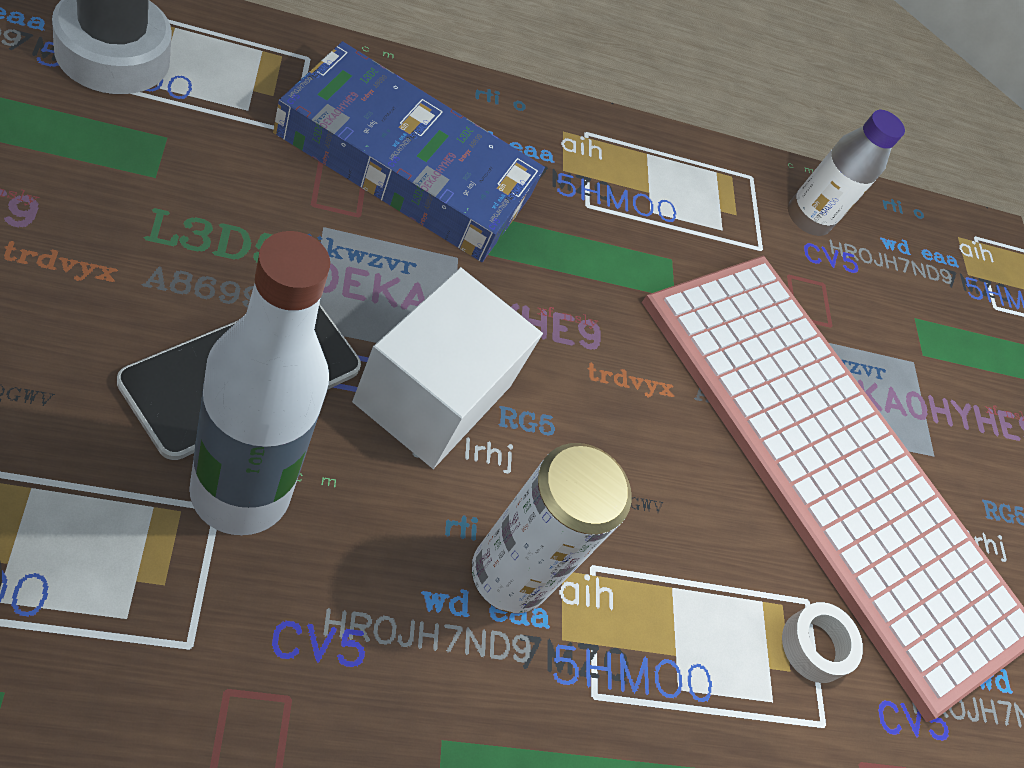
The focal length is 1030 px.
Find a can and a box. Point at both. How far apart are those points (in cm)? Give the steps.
Can: pixel (551, 527), depth ≈ 54.0 cm
Box: pixel (444, 366), depth ≈ 63.2 cm
Difference across the image ≈ 10.6 cm
Depth difference = 63.2 − 54.0 = 9.2 cm
Distance = √(difference across the image² + depth difference²) = √(10.6² + 9.2²) = 14.0 cm
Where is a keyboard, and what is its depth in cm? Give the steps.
Pixel: (845, 482)
Edges: (710, 274), (985, 680)
Size in pixels = √((985 − 710)² + (680 − 274)²) = 490 px
Physical size ≈ 35.6 cm
Distance = focal length × physical size / size in pixels = 1030 × 35.6 / 490 = 74.8 cm
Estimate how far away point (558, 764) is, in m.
0.60
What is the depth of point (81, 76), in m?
0.73
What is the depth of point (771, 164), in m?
0.95
